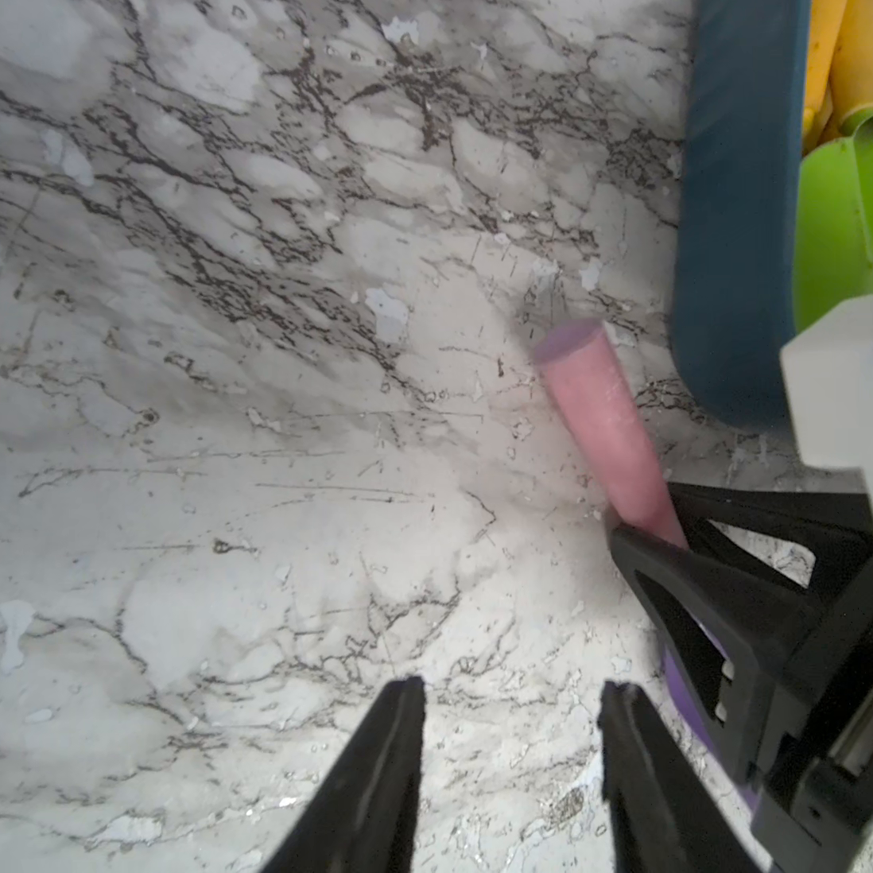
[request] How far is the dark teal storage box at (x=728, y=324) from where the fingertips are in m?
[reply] 0.139 m.
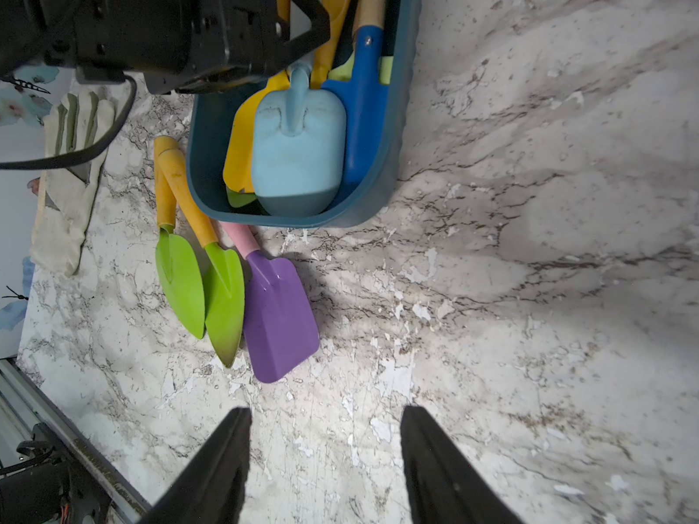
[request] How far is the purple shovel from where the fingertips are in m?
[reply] 0.154 m.
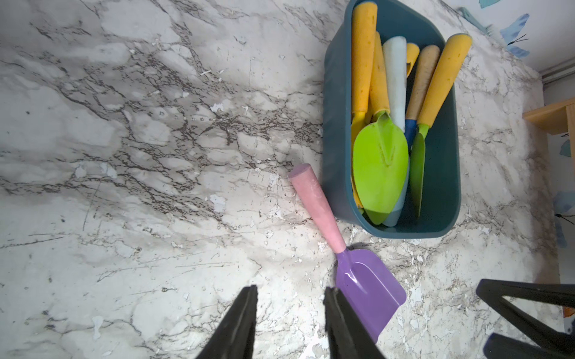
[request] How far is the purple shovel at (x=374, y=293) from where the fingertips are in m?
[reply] 0.183 m.
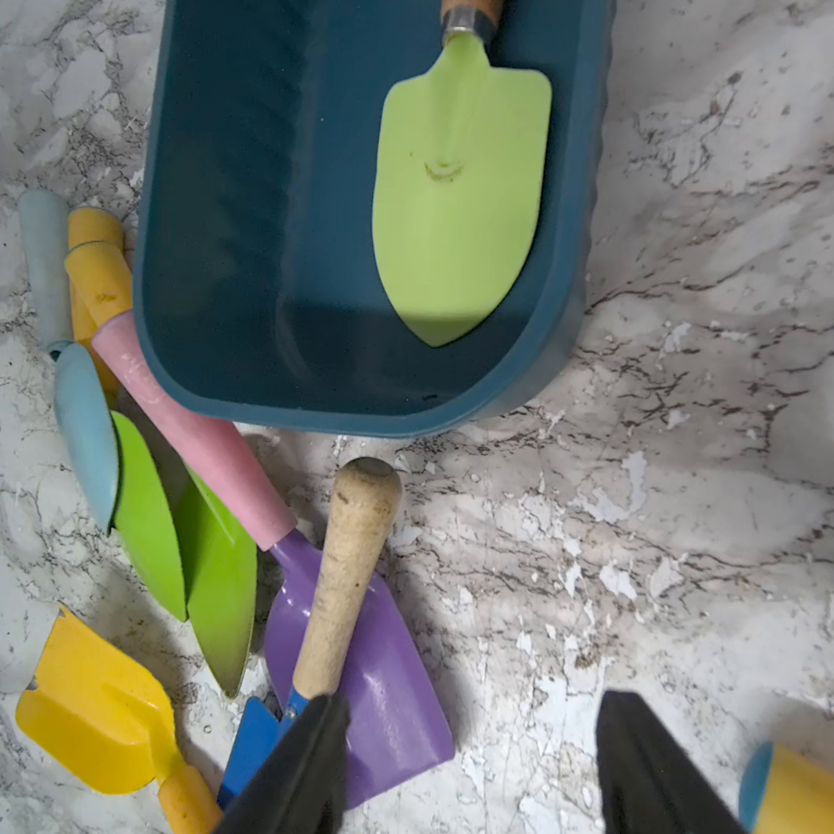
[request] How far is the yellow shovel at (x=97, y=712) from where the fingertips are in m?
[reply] 0.269 m.
